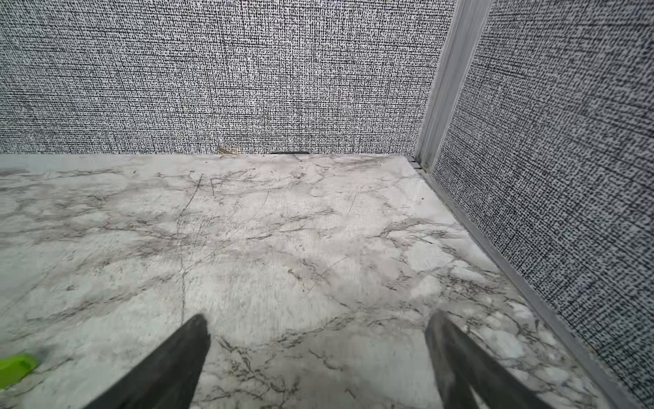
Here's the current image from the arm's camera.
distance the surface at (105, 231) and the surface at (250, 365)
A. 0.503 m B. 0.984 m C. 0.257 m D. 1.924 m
C. 0.257 m
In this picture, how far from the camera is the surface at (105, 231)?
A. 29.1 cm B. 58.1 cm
A. 29.1 cm
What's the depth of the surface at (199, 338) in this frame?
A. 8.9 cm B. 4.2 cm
A. 8.9 cm
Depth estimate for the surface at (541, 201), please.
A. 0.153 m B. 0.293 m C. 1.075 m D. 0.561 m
B. 0.293 m
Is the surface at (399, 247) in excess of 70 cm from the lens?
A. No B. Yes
A. No
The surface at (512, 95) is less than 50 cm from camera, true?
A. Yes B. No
A. Yes
